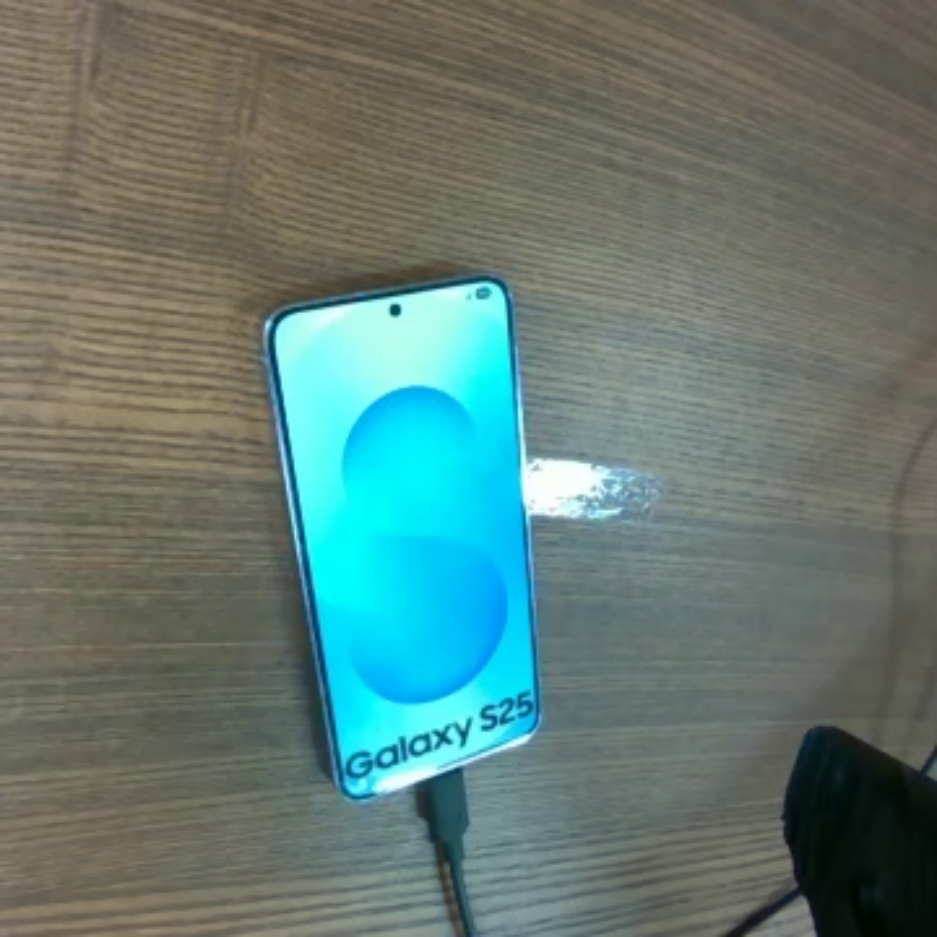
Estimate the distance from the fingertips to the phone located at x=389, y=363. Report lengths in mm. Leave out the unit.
140
